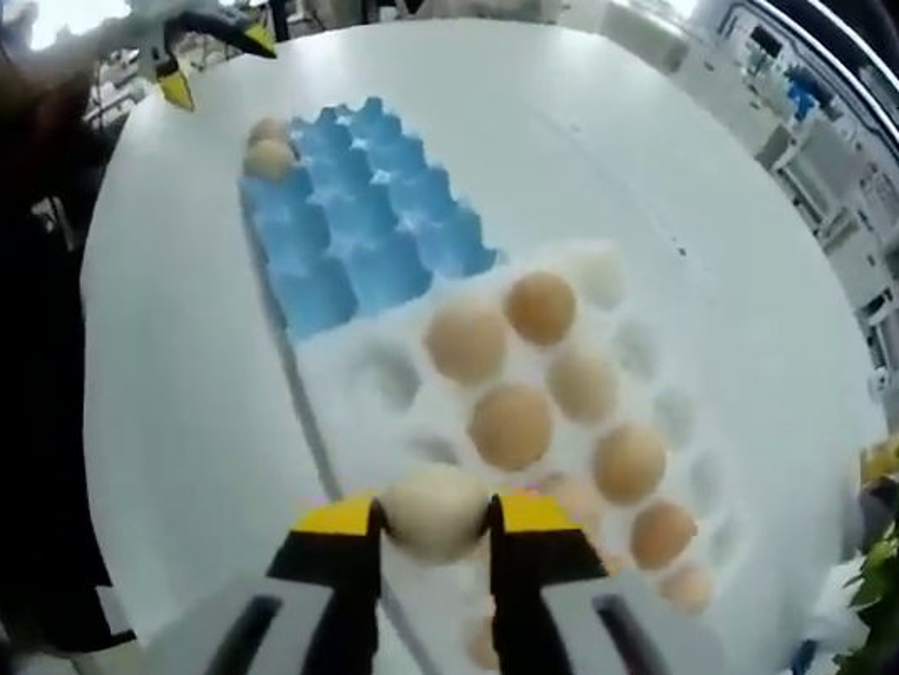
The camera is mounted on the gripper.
The breadth of the smooth tan egg at (467, 330) is about 0.04 m.
Of the blue egg tray at (355, 233) and the smooth tan egg at (467, 330), the one sitting further away is the blue egg tray.
The Euclidean distance from the blue egg tray at (355, 233) to the smooth tan egg at (467, 330) measures 0.10 m.
